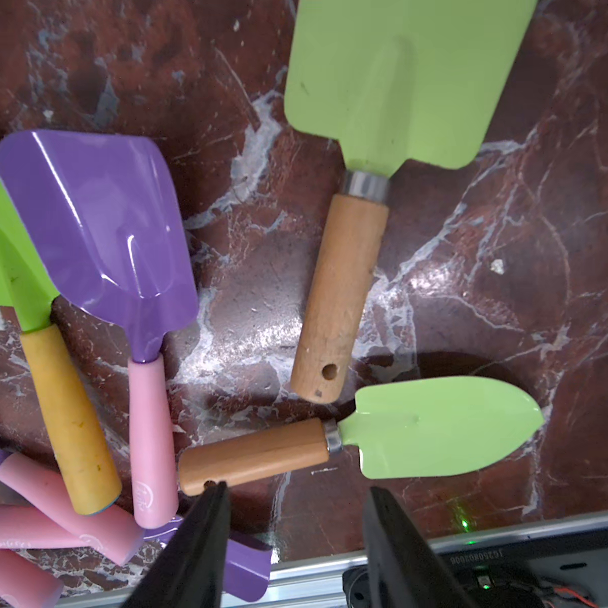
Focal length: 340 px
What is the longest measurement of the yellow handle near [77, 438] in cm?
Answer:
~9.9 centimeters
